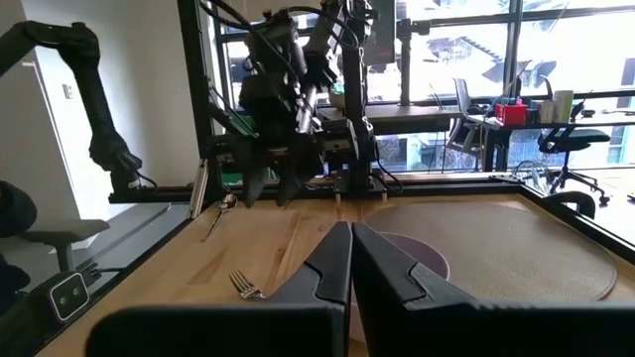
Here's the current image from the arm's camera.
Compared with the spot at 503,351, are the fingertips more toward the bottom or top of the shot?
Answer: The fingertips are nearer the top of the shot than the spot at 503,351.
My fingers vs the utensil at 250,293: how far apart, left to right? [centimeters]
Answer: Should be 10.6 cm to the left.
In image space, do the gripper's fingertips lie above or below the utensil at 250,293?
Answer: The gripper's fingertips appear above the utensil at 250,293 in the photo.
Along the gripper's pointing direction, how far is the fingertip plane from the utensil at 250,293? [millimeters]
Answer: About 239 mm along the axis.
